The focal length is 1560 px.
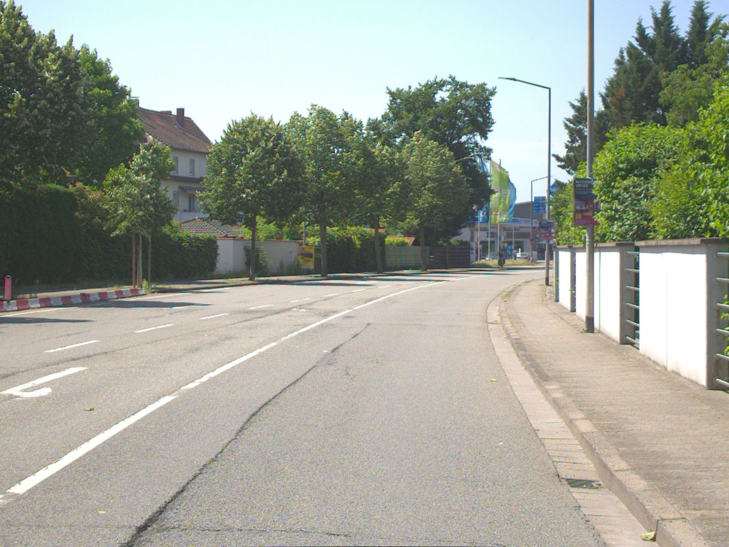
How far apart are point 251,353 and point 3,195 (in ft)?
104

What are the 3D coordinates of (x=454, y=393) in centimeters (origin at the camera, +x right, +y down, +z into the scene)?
(97, 130, 1703)

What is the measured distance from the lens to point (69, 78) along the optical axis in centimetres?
4234

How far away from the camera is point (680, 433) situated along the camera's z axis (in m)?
12.8

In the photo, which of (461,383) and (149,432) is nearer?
(149,432)

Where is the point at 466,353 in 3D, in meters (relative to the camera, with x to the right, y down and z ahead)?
(1.55, 1.20, 23.75)

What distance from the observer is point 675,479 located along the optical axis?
1048cm

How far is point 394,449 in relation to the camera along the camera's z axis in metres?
12.3

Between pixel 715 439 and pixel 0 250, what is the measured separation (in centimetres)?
4241

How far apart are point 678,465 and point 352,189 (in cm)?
6693

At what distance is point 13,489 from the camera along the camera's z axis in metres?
10.00

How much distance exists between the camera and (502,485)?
1075cm

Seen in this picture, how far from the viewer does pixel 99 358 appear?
2093 cm

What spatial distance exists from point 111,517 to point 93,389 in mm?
7757

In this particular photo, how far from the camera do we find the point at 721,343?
53.1 feet

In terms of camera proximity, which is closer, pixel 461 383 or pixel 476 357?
pixel 461 383

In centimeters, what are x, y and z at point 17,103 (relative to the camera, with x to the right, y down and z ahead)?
(-983, -478, 4411)

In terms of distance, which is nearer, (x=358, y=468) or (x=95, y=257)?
(x=358, y=468)

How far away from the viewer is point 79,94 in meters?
43.7

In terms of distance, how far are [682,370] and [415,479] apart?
8915 mm

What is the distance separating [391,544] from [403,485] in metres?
2.13

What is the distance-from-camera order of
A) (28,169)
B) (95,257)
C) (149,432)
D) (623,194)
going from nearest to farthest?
1. (149,432)
2. (623,194)
3. (28,169)
4. (95,257)

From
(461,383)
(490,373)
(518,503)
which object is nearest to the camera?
(518,503)
